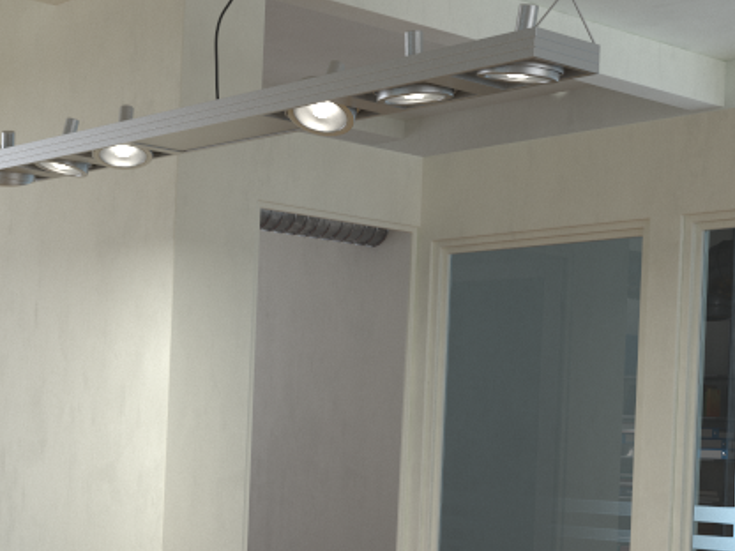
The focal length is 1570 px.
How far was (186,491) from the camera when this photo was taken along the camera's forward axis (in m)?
7.73

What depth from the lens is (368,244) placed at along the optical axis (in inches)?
519

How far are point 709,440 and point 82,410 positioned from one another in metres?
3.00

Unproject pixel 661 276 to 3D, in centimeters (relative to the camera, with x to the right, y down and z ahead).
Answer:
(134, 2, 808)

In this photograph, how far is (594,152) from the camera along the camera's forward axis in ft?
27.6

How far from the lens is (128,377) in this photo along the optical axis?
7.88 m

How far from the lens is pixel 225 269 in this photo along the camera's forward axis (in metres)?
8.00

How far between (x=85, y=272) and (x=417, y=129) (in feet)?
17.4

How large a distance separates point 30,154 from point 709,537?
368 centimetres

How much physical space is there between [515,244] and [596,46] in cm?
380

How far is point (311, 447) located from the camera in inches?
530

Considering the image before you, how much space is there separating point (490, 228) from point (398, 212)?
1.69ft

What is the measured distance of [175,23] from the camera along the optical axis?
792cm

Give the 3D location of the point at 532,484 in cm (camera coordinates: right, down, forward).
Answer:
(83, 109, 851)

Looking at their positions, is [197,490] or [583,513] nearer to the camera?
[197,490]

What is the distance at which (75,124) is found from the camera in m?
6.47

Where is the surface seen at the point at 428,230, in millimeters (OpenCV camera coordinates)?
(310, -240, 9054)

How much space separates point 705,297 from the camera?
26.3 feet

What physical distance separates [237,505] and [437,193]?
216 cm
